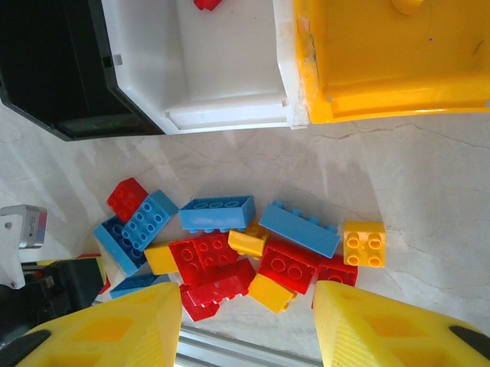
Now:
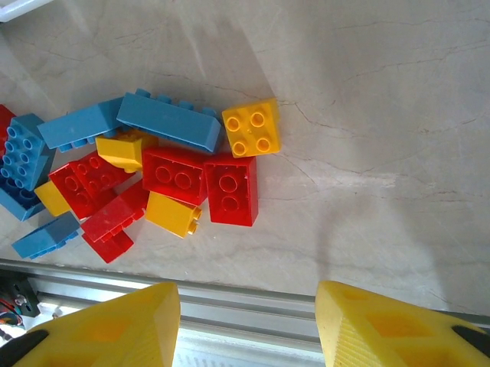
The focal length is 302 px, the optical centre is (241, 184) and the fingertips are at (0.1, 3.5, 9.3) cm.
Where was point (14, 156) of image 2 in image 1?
[139, 223]
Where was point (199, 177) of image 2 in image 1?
[311, 273]
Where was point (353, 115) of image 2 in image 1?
[445, 247]
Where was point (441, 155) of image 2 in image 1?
out of view
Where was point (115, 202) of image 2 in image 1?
[231, 279]
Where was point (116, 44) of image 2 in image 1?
[257, 158]
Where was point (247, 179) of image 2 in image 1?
[354, 282]
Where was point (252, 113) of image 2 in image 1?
[371, 239]
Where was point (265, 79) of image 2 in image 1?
[377, 209]
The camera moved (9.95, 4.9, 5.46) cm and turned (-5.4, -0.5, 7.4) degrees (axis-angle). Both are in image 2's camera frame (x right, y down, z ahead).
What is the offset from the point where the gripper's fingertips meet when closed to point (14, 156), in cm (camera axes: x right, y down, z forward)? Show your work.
In image 1: (139, 223)
Lens distortion: small
Corrected for the turn = (139, 223) rotated by (5.4, 0.5, -7.4) degrees = (147, 207)
Parallax in x = 147 - 14 = 133 px
Pixels from centre = 147 - 241 = -94 px
Depth = (focal length · move right - pixels from centre · move ahead) / parallax = (302 · 9.95 - (-94) · 5.46) / 133 = (3004.9 - (-513.24)) / 133 = 3518.14 / 133 = 26.5 cm
Right of the camera ≈ -20.2 cm
Down from the camera ≈ -2.5 cm
Offset = (right, down, depth) - fingertips = (-20.2, -2.5, 26.5) - (0.1, 3.5, 9.3) = (-20.3, -6.0, 17.2) cm
Between the fingers? no
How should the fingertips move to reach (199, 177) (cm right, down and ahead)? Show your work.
In image 1: (311, 273)
Lens distortion: small
Corrected for the turn = (311, 273) rotated by (5.4, 0.5, -7.4) degrees = (321, 233)
Parallax in x = 321 - 199 = 122 px
Pixels from centre = 321 - 241 = 80 px
Depth = (focal length · move right - pixels from centre · move ahead) / parallax = (302 · 9.95 - 80 · 5.46) / 122 = (3004.9 - 436.8) / 122 = 2568.1 / 122 = 21.1 cm
Right of the camera = (x - centre x) · depth / focal length = (199 - 241) · 21.1 / 302 = -2.9 cm
Down from the camera = (y - centre y) · depth / focal length = (177 - 184) · 21.1 / 302 = -0.5 cm
Offset = (right, down, depth) - fingertips = (-2.9, -0.5, 21.1) - (0.1, 3.5, 9.3) = (-3.0, -4.0, 11.8) cm
Between the fingers? no
